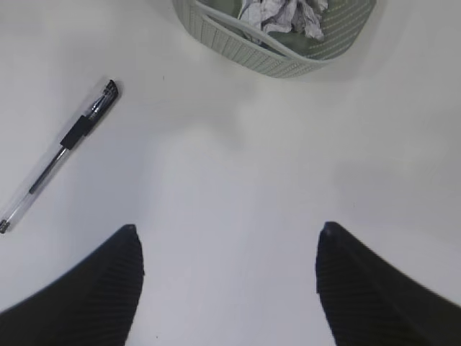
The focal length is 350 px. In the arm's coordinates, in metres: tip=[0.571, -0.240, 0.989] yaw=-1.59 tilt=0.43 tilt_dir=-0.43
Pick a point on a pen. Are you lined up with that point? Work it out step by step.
Pen: at (62, 151)
Going straight down, the gripper lands at: (184, 179)
Offset right in the image: about -0.100 m
Offset up in the image: about 0.025 m
Image right, in the arm's axes = (cos(yaw), sin(yaw)) = (cos(-1.59), sin(-1.59)) = (-0.019, -1.000)
Image up, in the arm's axes = (-sin(yaw), cos(yaw)) = (1.000, -0.019)
Move = offset right * image right + offset up * image up = -0.100 * (-0.019, -1.000) + 0.025 * (1.000, -0.019) = (0.027, 0.100) m
Target = tip + move = (0.571, -0.240) + (0.027, 0.100) = (0.598, -0.140) m
Distance to move = sqrt(0.027^2 + 0.100^2) = 0.104 m
Lined up (within 0.02 m)? 0.104 >= 0.02, so no
